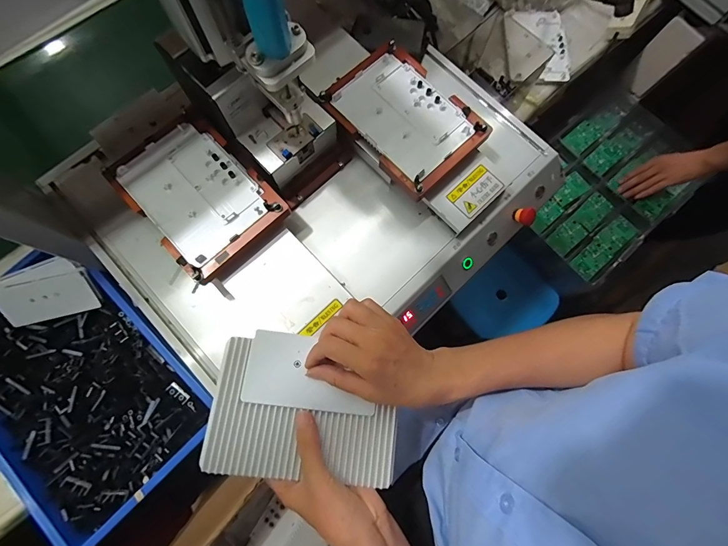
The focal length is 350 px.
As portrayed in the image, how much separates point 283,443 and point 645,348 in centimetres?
34.5

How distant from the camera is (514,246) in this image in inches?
39.72

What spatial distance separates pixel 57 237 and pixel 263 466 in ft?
1.403

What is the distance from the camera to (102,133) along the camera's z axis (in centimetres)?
53.7

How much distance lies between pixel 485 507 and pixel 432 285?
340 millimetres

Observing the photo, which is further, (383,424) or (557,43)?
(557,43)

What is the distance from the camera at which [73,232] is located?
20.99 inches

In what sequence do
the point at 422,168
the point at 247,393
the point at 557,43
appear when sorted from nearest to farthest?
the point at 247,393 < the point at 422,168 < the point at 557,43

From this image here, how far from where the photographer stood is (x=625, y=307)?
1.262 metres

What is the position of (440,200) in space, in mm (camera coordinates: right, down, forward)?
(114, -108, 528)

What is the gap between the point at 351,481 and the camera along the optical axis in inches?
13.67

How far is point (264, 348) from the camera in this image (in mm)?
369

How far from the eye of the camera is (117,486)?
55.1 cm

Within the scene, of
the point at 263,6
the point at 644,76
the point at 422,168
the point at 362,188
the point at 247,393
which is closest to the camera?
the point at 263,6

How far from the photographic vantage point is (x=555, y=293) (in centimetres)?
95.0

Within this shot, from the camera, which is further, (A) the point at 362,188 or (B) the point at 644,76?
(B) the point at 644,76

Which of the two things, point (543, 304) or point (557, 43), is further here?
point (543, 304)

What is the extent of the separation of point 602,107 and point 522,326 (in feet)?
2.205

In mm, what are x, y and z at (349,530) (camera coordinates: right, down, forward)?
(-12, 221, 305)

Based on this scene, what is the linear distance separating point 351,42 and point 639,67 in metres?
0.814

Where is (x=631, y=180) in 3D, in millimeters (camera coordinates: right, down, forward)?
(658, -227, 872)

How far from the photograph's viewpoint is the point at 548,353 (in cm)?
36.0

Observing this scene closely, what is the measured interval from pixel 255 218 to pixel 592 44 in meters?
0.829
